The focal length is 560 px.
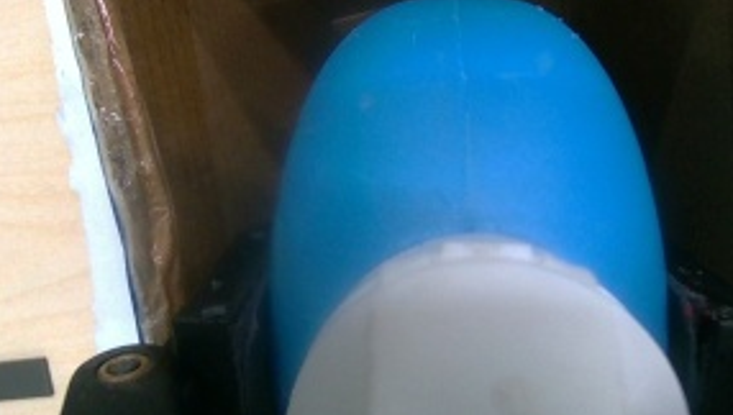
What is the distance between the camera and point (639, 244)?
0.250 ft

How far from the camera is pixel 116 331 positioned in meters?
0.276

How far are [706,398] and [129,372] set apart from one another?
0.243 feet

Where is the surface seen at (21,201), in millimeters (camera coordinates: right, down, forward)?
(-175, -3, 290)

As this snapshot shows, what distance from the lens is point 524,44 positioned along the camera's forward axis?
0.079 metres

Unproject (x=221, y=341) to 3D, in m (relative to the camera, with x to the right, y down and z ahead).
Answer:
(-0.018, 0.017, 0.070)

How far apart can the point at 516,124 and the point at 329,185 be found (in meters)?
0.027

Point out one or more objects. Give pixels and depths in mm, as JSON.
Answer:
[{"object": "white cap", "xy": [490, 403], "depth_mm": 53}, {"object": "blue bottle", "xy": [465, 157], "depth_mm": 72}]

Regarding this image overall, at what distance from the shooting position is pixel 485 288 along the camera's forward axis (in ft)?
0.193

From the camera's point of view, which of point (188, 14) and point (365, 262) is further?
point (188, 14)

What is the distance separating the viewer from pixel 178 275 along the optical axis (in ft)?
0.238

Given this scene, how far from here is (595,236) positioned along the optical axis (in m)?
0.072

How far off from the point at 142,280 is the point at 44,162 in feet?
0.836

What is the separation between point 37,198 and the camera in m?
0.288

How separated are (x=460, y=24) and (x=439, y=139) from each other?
20 mm

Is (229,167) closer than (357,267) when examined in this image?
No

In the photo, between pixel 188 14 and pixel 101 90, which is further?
pixel 188 14

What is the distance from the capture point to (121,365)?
70 mm
